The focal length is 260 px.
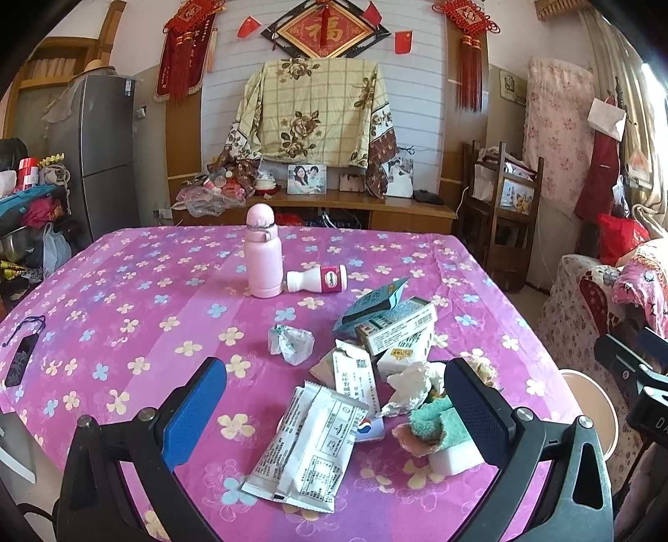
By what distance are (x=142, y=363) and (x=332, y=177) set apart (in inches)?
64.19

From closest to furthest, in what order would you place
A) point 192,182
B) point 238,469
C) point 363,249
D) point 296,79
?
point 238,469 < point 363,249 < point 296,79 < point 192,182

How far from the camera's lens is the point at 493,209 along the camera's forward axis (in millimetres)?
1232

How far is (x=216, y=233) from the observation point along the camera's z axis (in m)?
0.788

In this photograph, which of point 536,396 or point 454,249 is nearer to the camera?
point 536,396

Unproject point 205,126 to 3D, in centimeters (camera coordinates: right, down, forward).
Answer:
(-93.1, -116.7, 142.2)

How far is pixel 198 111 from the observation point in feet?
4.439

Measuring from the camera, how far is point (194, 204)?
1.282 meters

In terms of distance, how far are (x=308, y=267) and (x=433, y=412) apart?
0.432 metres

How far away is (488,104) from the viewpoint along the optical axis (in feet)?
4.192

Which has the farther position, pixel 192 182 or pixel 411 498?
pixel 192 182

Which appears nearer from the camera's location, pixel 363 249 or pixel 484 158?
pixel 363 249

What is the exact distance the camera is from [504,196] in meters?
1.213

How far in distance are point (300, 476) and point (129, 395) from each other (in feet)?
0.843

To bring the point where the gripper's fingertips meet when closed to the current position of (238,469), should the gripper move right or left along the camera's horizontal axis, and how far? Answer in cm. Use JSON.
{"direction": "left", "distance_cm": 9.5}

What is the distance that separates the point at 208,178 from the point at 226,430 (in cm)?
162.7

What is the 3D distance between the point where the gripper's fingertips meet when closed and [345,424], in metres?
0.133

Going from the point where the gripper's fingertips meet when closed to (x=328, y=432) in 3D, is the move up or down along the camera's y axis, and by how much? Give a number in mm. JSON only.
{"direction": "down", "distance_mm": 104}

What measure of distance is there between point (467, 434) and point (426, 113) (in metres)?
1.874

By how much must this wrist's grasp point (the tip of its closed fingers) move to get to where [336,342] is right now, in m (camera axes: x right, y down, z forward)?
(0.004, 0.032, 0.171)

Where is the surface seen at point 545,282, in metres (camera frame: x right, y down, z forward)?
(1.465, -0.026, 1.328)

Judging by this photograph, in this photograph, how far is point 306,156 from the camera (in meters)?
1.502

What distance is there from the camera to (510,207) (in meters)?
1.243

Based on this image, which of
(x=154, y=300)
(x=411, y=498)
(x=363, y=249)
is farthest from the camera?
(x=363, y=249)

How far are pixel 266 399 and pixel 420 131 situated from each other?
5.987ft

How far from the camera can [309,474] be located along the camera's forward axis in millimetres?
184

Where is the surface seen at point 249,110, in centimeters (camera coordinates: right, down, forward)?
(-51.9, -109.5, 125.8)
